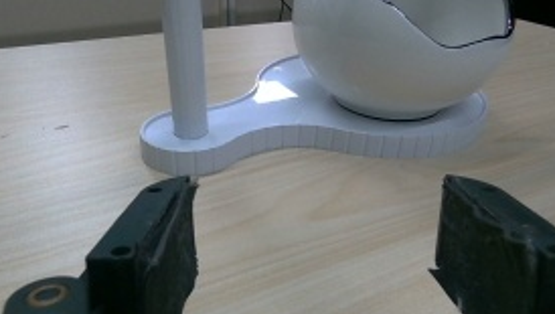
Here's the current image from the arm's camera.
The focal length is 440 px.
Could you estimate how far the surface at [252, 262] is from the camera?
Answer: 18.1 centimetres
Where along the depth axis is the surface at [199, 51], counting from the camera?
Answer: 22.8 centimetres
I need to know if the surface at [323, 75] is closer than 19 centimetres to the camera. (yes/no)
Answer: No
